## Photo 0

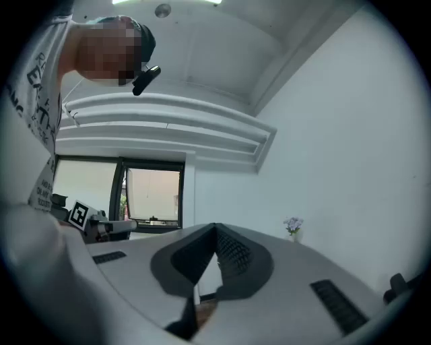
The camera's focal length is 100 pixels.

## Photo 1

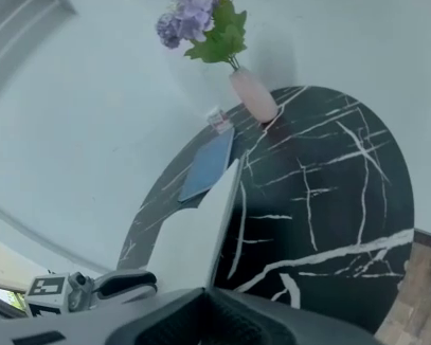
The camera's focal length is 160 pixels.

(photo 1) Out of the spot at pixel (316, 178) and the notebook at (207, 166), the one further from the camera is the notebook at (207, 166).
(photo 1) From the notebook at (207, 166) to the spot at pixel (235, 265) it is 26 centimeters.
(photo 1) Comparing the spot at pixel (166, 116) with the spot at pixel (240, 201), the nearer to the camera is the spot at pixel (240, 201).
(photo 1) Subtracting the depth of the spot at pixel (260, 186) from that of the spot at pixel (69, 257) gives 27 centimeters.
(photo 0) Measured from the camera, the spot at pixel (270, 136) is 129 centimeters away.
